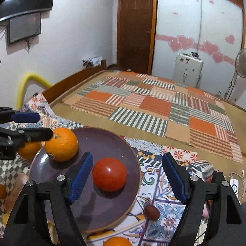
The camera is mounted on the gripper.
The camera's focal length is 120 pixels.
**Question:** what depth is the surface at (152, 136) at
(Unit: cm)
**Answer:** I'd say 50.2cm.

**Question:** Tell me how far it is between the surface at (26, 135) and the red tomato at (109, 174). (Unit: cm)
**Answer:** ~11.2cm

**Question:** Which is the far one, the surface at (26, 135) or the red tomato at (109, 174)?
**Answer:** The red tomato at (109, 174) is more distant.

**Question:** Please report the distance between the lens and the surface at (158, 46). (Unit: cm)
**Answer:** Roughly 153.1cm.

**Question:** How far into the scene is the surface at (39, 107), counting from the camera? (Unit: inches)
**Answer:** I'd say 21.4in.

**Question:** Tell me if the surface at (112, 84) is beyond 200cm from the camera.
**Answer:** no

